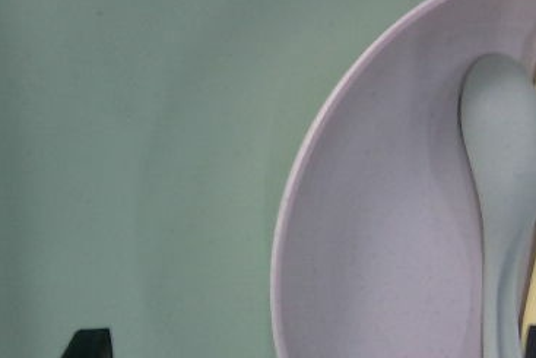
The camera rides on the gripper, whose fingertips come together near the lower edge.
How far forward is the rectangular mint-green tray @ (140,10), measured from the fingertips along where the gripper points? A rough figure will do. Answer: around 58 mm
Where's the plate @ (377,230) relative to you, gripper frame, all three ways? A rough figure will do. Answer: right: 26 mm, up: 4 mm, forward: 86 mm
How much left-right adjustment before the fingers are lined up with the rectangular mint-green tray? A rough figure will do. Answer: left: 50 mm
Measure how far the rectangular mint-green tray sits above or below the gripper's centerline in the wrist view. A rough figure will do. Answer: up: 78 mm
